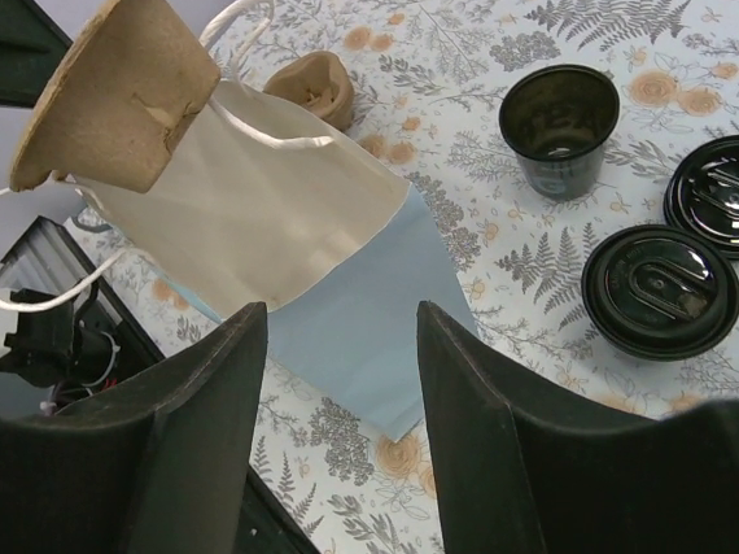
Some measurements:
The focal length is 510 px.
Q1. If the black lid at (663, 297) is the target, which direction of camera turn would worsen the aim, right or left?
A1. Left

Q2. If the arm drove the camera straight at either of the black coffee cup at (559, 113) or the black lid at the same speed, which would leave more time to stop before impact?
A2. The black coffee cup

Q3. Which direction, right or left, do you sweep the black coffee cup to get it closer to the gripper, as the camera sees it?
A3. Left

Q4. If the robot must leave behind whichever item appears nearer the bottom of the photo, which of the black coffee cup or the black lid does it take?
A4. The black coffee cup

